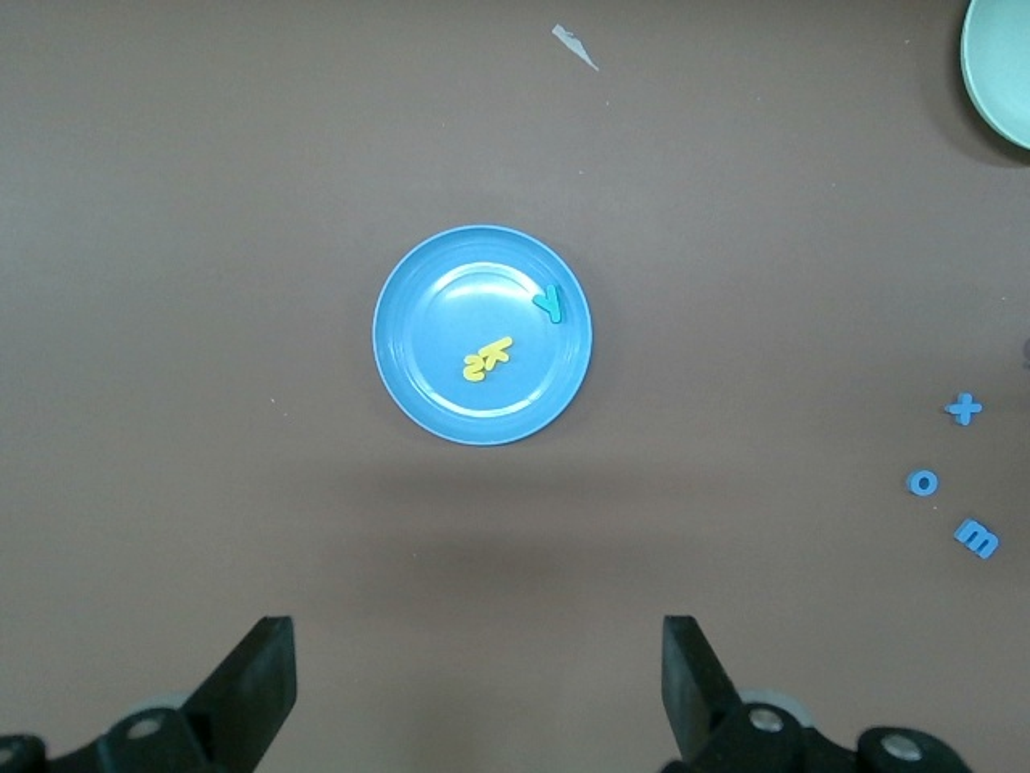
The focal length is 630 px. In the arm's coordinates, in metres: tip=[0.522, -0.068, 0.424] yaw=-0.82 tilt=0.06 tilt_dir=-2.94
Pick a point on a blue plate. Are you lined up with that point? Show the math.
Blue plate: pixel (480, 326)
Spot straight below the gripper: (524, 395)
Offset right in the picture ≈ -0.040 m
Offset up in the picture ≈ 0.065 m
Picture right, in the arm's axes = (cos(yaw), sin(yaw)) = (cos(-0.82), sin(-0.82)) = (0.682, -0.731)
Picture up, in the arm's axes = (-sin(yaw), cos(yaw)) = (0.731, 0.682)
Move = offset right × picture right + offset up × picture up = -0.040 × (0.682, -0.731) + 0.065 × (0.731, 0.682) = (0.020, 0.074) m
Goal = tip + move = (0.522, -0.068) + (0.020, 0.074) = (0.542, 0.006) m
Distance to move = √(0.020² + 0.074²) = 0.077 m
Lined up (within 0.02 m)? 0.077 ≥ 0.02, so no
